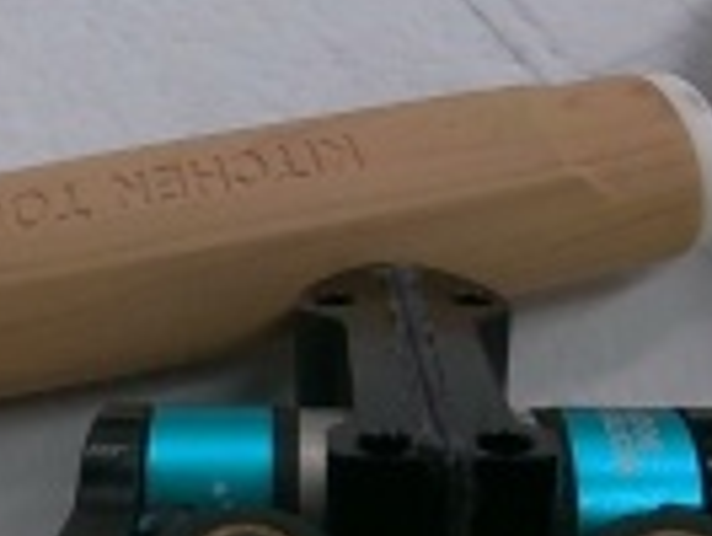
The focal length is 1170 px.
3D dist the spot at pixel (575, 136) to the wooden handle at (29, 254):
5.5 centimetres
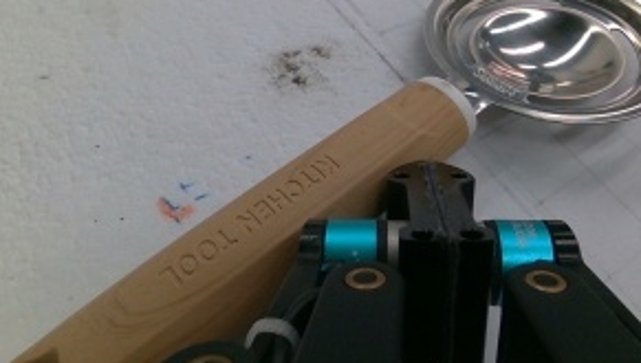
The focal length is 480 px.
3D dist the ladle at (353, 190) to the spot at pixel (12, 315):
7.1 centimetres
